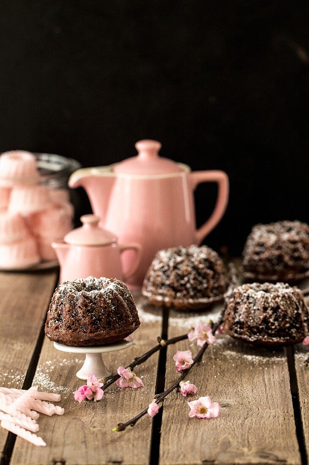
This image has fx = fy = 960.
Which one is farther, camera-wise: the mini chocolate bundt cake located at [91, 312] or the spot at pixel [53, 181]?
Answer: The spot at pixel [53, 181]
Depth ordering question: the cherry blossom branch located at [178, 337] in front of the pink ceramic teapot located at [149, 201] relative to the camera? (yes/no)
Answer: Yes
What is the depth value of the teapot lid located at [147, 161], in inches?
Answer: Roughly 48.5 in
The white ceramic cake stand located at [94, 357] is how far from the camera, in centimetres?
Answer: Roughly 98.0 cm
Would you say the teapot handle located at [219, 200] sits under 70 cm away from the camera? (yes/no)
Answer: No
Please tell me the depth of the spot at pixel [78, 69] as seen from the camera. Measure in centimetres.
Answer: Roughly 135.5 cm
